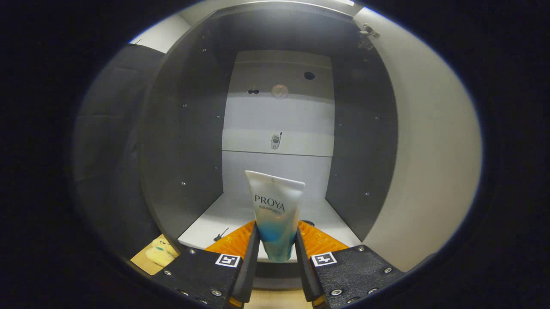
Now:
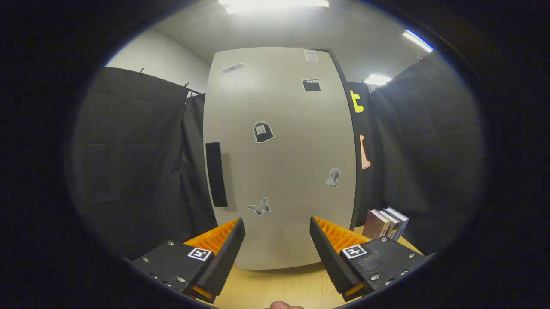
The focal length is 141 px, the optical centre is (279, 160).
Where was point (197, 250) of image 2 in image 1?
on the gripper
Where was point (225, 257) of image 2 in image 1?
on the gripper
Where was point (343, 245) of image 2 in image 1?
on the gripper
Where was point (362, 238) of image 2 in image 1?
on the gripper
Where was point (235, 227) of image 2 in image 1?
on the gripper
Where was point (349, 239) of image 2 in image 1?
on the gripper
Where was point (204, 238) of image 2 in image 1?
on the gripper
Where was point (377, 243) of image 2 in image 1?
on the gripper
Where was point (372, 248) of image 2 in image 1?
on the gripper
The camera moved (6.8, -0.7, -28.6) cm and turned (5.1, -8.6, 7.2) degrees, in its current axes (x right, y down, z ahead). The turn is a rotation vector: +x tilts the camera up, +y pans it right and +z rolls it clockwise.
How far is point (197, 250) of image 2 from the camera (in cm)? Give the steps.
Same point in image 1: it moves with the camera, so can't triangulate
Depth ≈ 6.4 cm
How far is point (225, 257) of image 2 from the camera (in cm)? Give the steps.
Same point in image 1: it moves with the camera, so can't triangulate
Depth ≈ 7.6 cm
